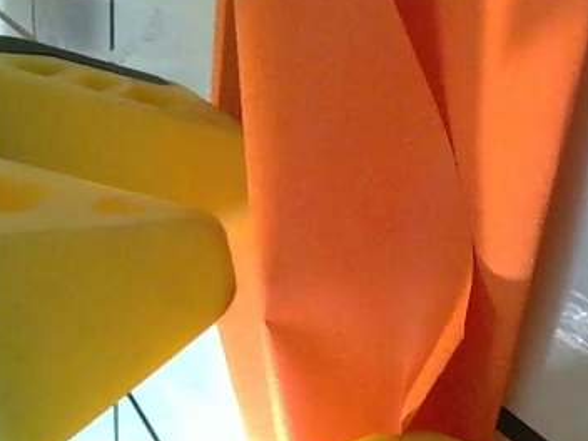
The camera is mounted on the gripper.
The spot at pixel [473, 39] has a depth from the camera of 7.6 cm.
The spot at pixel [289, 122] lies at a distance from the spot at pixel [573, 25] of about 4.1 cm.
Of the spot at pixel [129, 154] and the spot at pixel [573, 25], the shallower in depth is the spot at pixel [573, 25].
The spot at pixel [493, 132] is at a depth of 7.5 cm.
